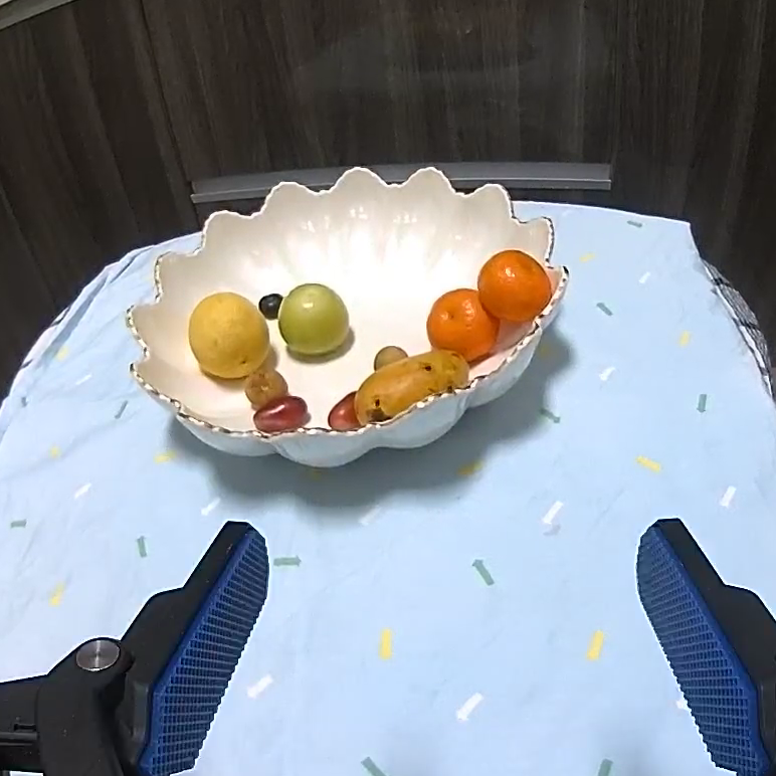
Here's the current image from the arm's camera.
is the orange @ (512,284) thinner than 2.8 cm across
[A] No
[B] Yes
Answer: A
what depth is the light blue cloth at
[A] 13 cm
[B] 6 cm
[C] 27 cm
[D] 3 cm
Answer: C
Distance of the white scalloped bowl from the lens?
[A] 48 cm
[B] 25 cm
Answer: A
